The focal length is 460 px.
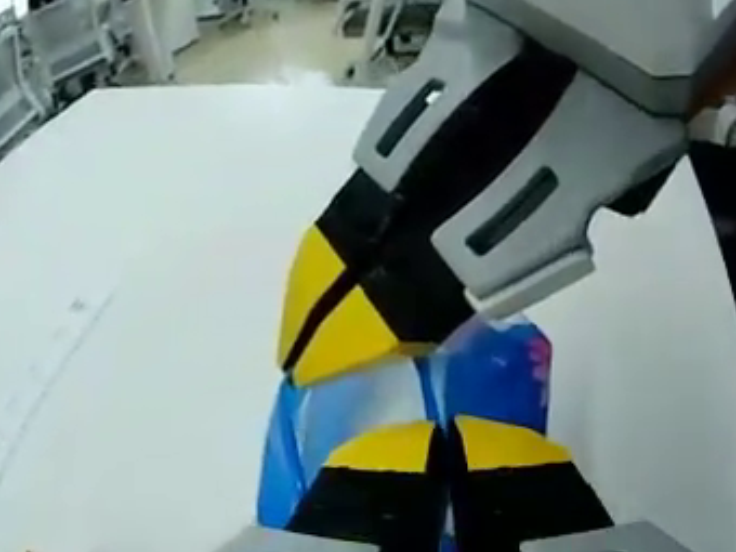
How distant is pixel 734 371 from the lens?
0.863ft

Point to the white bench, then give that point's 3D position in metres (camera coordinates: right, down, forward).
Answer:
(152,286), at (-0.210, 0.016, 0.411)

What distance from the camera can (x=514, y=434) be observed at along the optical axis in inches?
3.86

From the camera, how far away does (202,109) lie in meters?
0.682

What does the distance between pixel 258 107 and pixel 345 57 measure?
8.377 feet

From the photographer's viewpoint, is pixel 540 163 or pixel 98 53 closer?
pixel 540 163

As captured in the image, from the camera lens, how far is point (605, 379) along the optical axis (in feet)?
0.944

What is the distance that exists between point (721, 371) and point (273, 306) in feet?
1.194

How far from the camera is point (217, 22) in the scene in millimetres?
4015

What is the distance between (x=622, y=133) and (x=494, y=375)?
0.080 metres

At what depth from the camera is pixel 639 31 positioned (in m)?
0.059

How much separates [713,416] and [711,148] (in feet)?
2.561

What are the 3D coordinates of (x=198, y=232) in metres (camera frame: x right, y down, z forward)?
(-0.181, -0.041, 0.460)

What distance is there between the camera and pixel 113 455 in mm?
293

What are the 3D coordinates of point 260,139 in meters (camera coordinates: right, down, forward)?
(-0.146, -0.175, 0.578)

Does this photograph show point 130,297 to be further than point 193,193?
No

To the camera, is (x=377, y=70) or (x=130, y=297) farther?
(x=377, y=70)

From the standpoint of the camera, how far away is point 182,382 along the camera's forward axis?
1.101 feet
